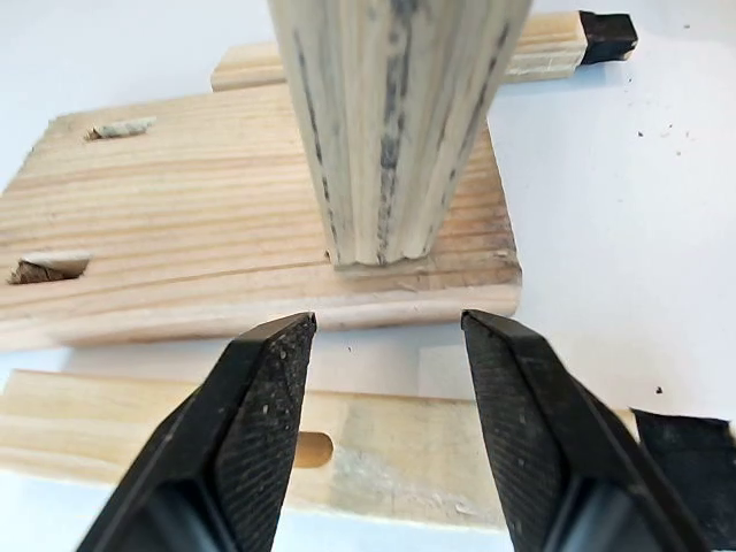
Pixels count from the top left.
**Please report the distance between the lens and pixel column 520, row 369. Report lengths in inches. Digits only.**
2.6

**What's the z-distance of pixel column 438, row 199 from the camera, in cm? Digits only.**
9.6

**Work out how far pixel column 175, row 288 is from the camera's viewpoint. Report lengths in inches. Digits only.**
5.1

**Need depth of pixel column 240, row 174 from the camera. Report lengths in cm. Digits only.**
15.3

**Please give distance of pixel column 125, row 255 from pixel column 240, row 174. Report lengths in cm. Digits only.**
5.7

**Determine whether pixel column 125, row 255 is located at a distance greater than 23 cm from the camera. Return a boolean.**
false

